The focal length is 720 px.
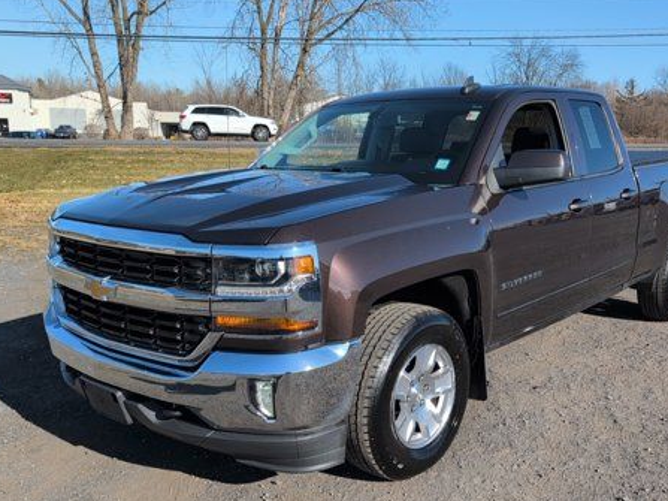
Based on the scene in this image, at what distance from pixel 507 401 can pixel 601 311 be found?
8.56ft

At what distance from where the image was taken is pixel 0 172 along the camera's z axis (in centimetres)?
2249

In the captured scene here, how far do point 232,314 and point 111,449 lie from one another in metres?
1.54

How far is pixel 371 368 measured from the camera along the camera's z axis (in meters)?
3.13

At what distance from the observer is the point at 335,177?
13.2 feet

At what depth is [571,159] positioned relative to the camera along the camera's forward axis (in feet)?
15.0

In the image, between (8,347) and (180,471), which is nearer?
(180,471)

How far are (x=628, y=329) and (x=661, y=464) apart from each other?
8.50 feet

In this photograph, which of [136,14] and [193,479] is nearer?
[193,479]

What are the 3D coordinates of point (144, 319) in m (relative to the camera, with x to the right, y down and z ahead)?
(-0.82, 0.30, 3.18)

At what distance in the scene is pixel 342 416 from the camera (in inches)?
120

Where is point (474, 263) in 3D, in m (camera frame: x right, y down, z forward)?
(0.72, 0.07, 3.63)

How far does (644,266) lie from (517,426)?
7.39 feet

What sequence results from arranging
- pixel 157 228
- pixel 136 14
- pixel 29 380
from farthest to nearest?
pixel 136 14
pixel 29 380
pixel 157 228

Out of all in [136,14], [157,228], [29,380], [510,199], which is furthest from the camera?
[136,14]

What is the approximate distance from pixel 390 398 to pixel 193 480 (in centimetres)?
112

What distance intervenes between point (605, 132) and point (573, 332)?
1708 millimetres

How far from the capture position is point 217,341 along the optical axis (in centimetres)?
293

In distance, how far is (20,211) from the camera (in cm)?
1304

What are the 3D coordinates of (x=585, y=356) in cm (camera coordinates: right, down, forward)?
(189, 80, 527)

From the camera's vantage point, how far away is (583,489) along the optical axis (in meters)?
3.33

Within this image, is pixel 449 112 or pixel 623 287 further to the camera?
pixel 623 287

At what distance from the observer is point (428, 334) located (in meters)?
3.37
